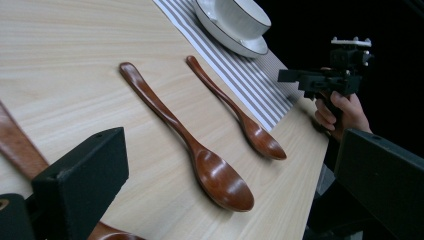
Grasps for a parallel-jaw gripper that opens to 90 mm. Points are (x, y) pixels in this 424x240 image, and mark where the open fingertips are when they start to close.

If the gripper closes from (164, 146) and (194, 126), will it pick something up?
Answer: Yes

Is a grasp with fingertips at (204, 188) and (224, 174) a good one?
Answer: No

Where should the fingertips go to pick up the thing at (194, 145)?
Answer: [[167, 139], [191, 129]]

